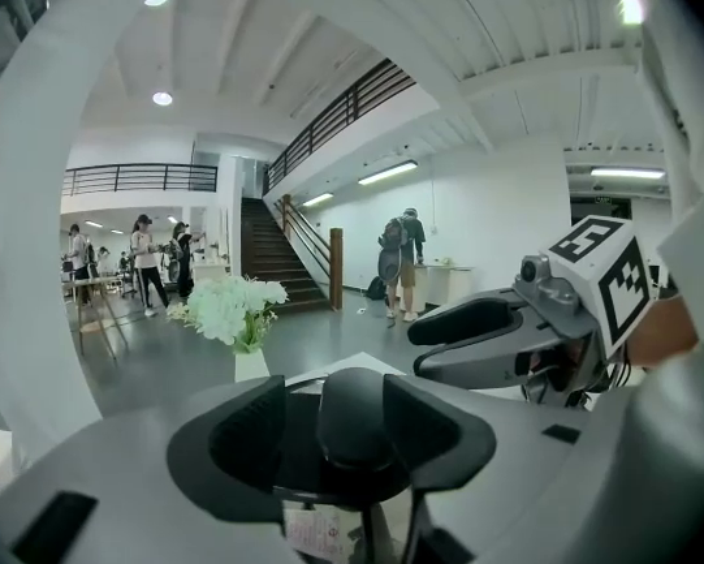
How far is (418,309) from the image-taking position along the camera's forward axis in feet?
9.817

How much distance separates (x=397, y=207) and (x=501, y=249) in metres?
1.938

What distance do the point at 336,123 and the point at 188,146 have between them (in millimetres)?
5162

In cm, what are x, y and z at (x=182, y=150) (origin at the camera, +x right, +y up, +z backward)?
(-512.9, 411.4, -409.1)

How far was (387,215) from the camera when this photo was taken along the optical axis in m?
3.757

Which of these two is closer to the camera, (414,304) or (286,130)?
(414,304)

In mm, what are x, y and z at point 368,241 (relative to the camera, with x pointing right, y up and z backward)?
(369, 864, -4171)

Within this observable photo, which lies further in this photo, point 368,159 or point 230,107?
point 230,107

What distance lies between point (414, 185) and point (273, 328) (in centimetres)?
323.8

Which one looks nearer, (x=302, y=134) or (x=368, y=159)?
(x=368, y=159)

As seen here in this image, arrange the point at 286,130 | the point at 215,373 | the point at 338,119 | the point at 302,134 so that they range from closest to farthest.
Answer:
the point at 215,373 < the point at 338,119 < the point at 302,134 < the point at 286,130

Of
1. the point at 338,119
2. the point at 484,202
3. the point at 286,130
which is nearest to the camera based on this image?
the point at 484,202

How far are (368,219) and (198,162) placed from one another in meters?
5.815

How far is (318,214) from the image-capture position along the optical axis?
5.531 metres

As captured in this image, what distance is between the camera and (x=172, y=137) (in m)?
3.715

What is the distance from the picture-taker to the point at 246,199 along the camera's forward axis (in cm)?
537.0

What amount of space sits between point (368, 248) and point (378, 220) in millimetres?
610

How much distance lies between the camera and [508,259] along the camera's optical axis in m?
2.303

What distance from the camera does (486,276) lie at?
2.547 meters

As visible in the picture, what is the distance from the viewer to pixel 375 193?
3.916 m

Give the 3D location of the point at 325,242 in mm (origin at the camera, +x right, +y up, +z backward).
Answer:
(-426, 649, -3194)

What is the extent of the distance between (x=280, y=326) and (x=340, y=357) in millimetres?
993

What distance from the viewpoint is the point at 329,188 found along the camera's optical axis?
4.626 meters
